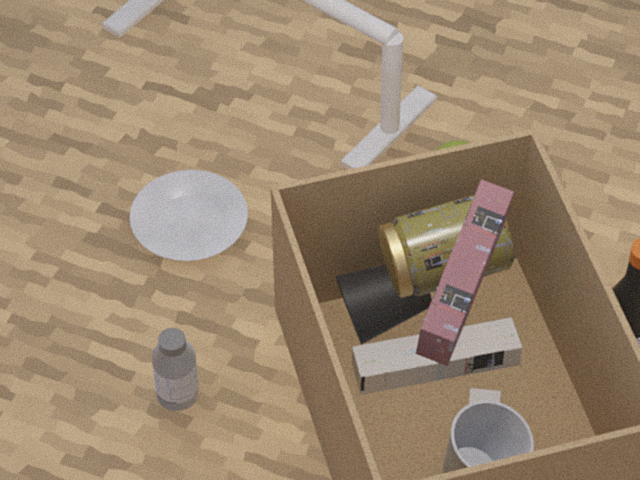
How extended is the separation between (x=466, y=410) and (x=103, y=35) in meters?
0.79

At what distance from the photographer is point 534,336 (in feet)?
7.28

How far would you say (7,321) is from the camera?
88.18 inches

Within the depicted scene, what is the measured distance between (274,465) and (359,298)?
0.20 meters

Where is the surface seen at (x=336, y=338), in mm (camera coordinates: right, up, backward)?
(19, -112, -2219)

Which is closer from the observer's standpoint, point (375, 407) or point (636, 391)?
point (636, 391)

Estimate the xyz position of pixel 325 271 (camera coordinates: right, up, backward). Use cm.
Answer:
(0.6, -3.6, -220.7)

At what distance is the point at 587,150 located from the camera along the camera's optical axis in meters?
2.40

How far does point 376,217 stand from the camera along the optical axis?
7.080 ft

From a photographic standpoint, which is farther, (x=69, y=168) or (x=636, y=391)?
(x=69, y=168)

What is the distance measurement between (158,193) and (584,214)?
1.685 feet

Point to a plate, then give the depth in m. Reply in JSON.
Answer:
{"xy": [188, 215], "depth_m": 2.333}

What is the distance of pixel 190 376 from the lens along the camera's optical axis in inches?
83.58

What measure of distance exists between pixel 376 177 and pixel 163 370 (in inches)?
12.25

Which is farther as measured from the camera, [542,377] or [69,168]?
[69,168]

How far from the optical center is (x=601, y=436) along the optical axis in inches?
73.84

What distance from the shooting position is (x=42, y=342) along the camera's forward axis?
2.22 meters

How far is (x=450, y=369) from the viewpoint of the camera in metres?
2.17
